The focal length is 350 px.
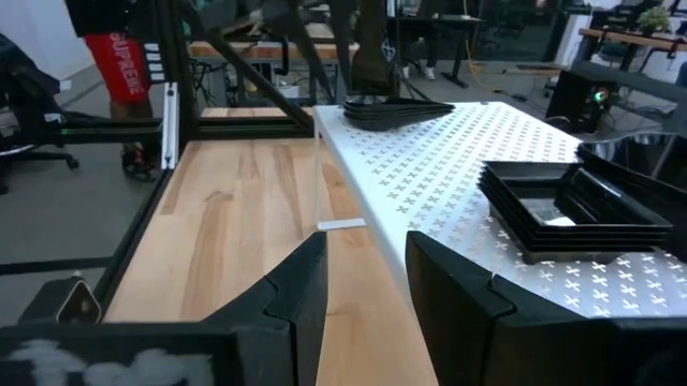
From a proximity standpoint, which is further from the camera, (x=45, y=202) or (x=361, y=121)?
(x=45, y=202)

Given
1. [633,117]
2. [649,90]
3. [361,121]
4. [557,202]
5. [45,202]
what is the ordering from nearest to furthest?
[557,202]
[361,121]
[45,202]
[649,90]
[633,117]

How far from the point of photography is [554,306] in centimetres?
6.5

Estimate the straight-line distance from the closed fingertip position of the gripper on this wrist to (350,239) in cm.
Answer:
31.3

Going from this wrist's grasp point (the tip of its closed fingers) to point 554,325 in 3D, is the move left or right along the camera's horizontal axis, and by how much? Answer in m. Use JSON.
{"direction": "right", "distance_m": 0.020}

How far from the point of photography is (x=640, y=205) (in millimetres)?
170

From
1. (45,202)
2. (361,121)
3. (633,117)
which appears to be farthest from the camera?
(633,117)

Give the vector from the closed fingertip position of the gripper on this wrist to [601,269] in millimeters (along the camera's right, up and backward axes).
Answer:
(116, -20, -60)

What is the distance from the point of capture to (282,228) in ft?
1.408

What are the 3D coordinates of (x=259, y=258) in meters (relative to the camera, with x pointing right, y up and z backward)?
(-0.091, -0.074, -0.381)

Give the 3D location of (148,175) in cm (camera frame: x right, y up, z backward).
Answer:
(-114.9, 9.2, -206.8)

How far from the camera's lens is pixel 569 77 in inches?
122.44

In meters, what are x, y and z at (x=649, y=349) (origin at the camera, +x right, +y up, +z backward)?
(0.032, -0.016, -0.036)

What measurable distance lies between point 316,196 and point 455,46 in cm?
441.3

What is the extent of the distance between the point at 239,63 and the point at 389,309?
1.503ft

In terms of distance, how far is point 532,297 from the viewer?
0.223 ft

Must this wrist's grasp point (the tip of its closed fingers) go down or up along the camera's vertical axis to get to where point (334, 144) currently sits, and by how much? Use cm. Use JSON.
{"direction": "up", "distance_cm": 5.7}

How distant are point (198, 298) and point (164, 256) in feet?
0.255

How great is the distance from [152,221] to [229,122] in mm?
297

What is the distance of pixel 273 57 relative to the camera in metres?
1.476

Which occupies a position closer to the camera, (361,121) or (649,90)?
(361,121)

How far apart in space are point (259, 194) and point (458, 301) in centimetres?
44.2

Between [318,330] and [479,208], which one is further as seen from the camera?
[479,208]

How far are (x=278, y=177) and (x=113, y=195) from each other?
1786 millimetres

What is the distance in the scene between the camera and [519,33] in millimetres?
4491

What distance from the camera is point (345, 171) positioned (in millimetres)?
260

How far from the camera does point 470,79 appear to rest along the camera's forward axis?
433.7 centimetres
